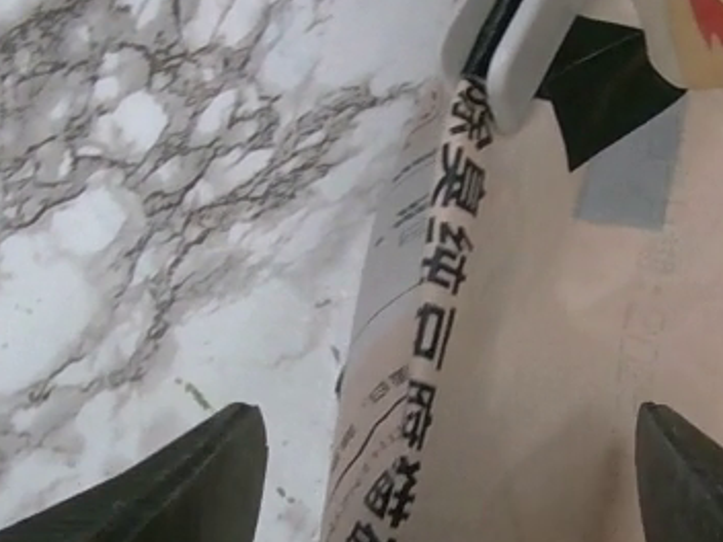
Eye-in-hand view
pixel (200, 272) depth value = 357 mm
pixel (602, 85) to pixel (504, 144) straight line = 27 mm
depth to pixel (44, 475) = 382 mm
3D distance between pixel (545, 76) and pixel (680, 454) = 80 mm
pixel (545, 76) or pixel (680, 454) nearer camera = Pixel (680, 454)
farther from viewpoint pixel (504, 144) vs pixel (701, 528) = Pixel (504, 144)
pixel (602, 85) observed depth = 169 mm
